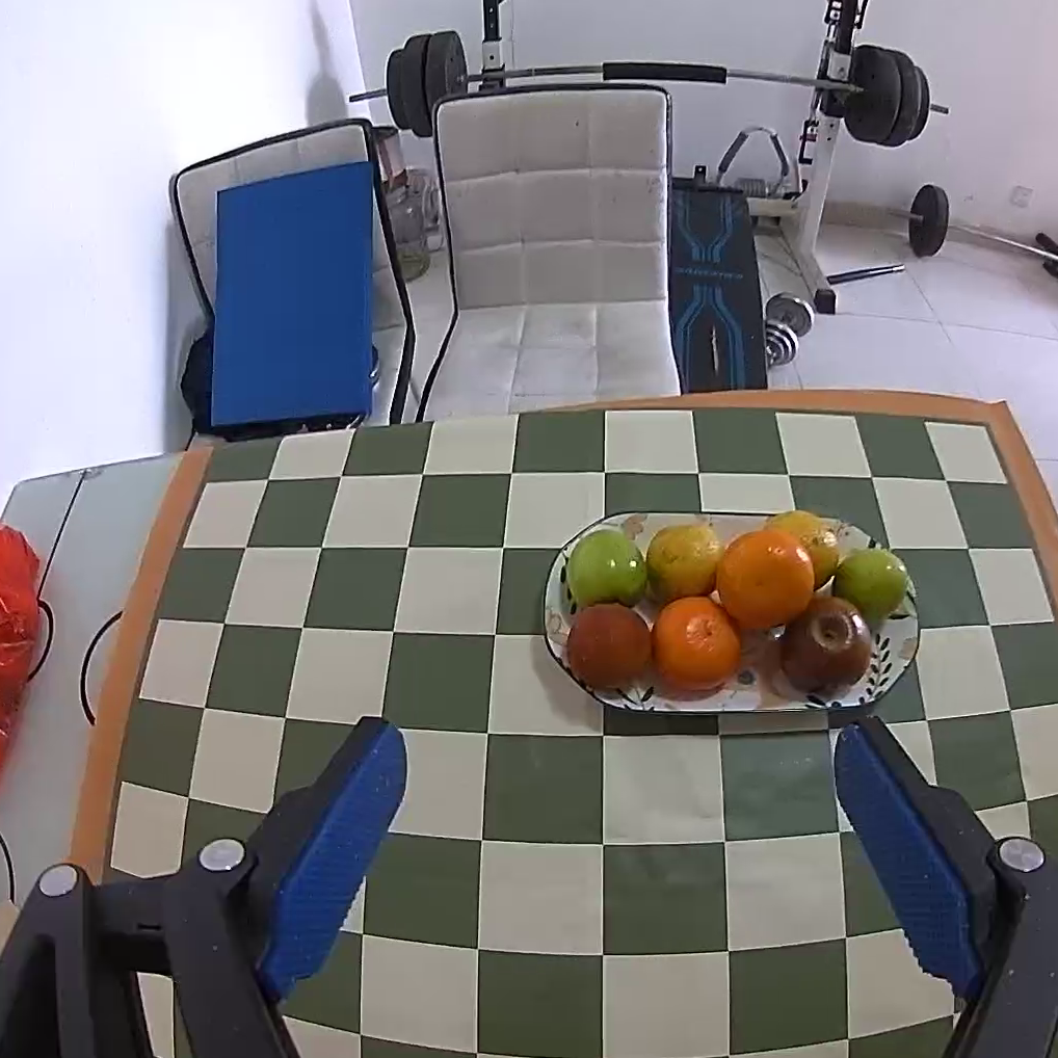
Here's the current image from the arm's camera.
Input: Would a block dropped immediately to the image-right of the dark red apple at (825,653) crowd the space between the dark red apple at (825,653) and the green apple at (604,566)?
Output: No.
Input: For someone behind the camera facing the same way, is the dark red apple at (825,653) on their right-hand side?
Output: Yes.
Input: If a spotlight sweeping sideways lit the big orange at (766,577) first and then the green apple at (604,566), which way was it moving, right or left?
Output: Left.
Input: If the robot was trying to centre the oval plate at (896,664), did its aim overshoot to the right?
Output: No.
